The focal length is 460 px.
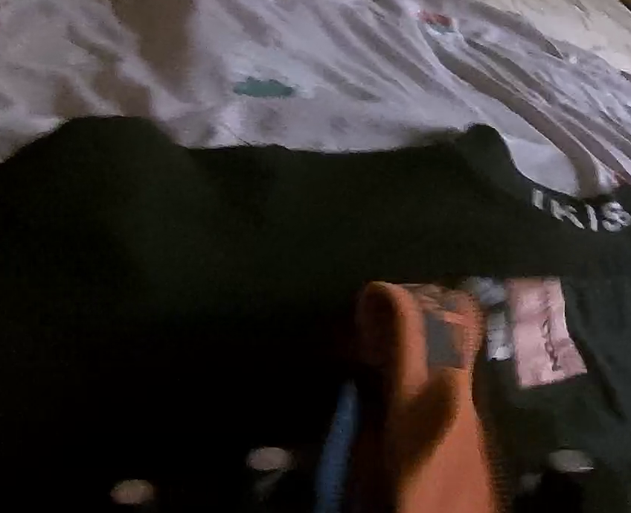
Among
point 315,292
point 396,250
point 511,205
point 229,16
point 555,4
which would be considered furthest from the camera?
point 555,4

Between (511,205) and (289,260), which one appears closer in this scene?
(289,260)

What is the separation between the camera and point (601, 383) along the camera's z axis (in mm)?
161

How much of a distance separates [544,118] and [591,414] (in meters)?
0.249

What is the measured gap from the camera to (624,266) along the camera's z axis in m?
0.215

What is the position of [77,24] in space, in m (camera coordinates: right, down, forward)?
(-0.202, -0.179, 0.299)

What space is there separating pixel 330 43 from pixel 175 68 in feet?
0.396

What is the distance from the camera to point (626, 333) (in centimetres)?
18.3

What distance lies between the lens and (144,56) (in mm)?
272

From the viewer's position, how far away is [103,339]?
0.139 metres

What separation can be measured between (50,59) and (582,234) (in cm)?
36.6

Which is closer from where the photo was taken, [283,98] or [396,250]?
[396,250]

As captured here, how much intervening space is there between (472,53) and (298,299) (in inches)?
13.55

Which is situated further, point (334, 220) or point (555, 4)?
point (555, 4)

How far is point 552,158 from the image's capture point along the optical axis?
0.290 meters

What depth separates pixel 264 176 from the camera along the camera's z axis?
189 millimetres

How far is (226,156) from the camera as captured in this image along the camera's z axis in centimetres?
19.1

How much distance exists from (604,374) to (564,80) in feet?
1.223

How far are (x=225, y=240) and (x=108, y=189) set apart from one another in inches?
1.83

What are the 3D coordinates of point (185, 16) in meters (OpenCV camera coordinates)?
(-0.097, -0.161, 0.276)

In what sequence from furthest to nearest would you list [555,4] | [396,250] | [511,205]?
[555,4] > [511,205] > [396,250]

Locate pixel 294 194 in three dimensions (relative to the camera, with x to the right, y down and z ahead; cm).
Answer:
(-0.9, -2.5, 18.9)

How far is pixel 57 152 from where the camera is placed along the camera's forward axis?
13.9cm
